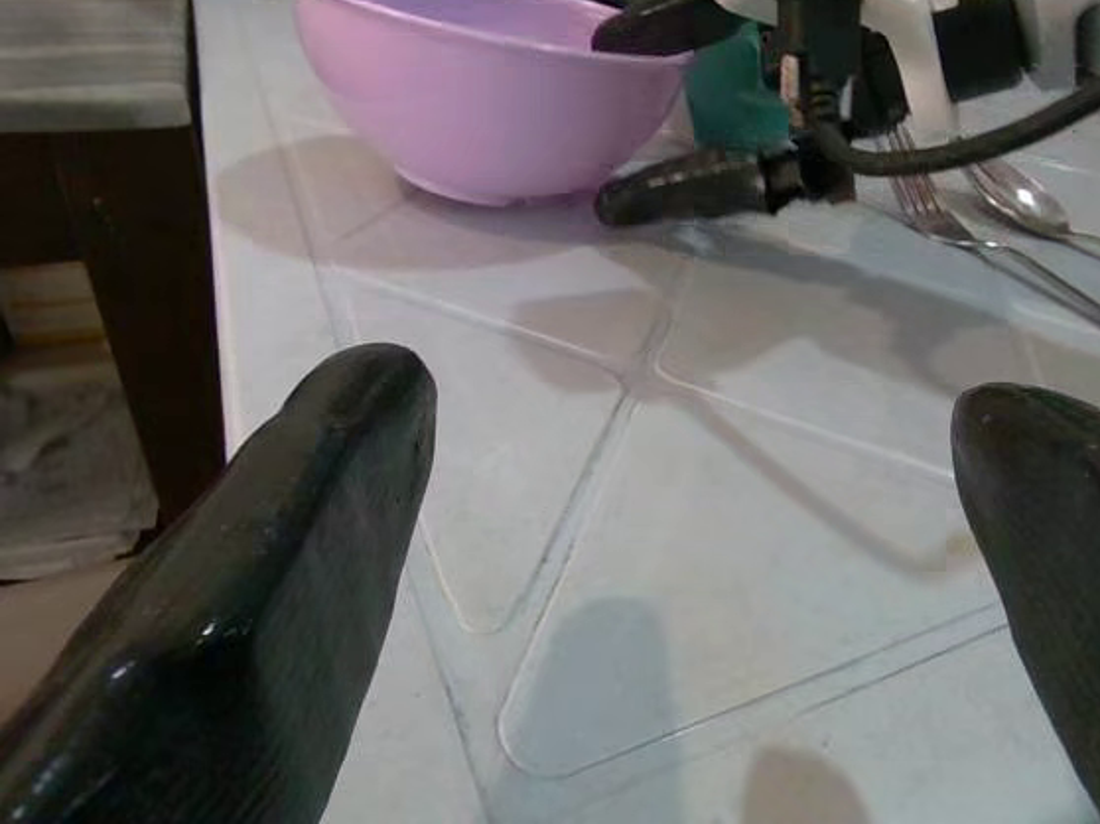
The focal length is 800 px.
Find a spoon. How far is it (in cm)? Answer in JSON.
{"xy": [1010, 192], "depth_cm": 35.3}
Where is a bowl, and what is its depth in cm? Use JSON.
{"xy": [466, 73], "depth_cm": 23.4}
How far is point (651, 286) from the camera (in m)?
0.273
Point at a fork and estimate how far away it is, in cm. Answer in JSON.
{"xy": [921, 207], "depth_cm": 34.2}
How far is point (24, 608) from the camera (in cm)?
81.5
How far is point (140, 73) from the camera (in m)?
0.396
